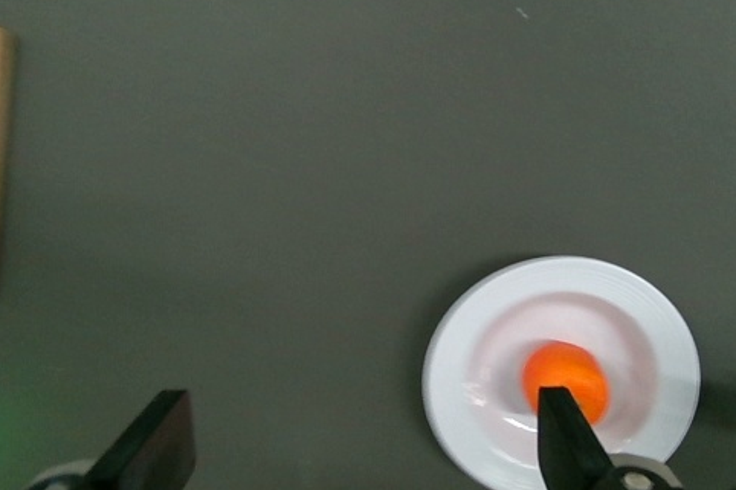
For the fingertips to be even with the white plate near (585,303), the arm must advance 12.4 in.
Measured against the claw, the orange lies right.
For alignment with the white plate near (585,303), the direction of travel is right.
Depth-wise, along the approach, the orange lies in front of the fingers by 11.9 in.
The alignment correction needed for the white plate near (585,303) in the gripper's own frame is 6.2 in to the right and 1.8 in down.
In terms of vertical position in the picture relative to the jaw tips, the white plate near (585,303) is further up.
